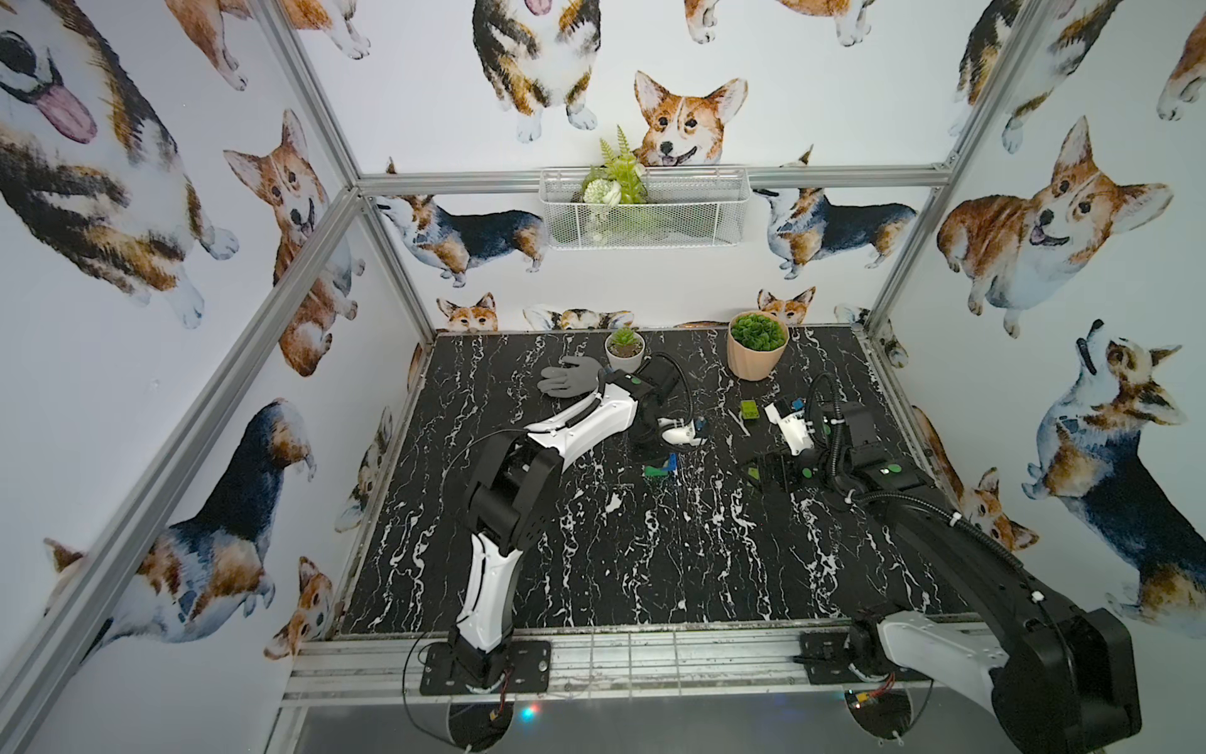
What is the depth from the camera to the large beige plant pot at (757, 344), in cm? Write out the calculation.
Opposite edges: (727, 344), (787, 344)
Physical size ~ 13.6 cm
Size in pixels = 787 - 727 = 60 px
Focal length ~ 470 px
Distance = focal length * physical size / size in pixels = 470 * 13.6 / 60 = 106.5 cm
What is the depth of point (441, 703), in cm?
73.0
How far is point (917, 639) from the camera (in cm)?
58.7
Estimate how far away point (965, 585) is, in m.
0.493
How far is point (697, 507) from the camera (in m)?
0.930
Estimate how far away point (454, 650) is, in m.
0.660
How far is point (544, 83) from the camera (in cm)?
83.8
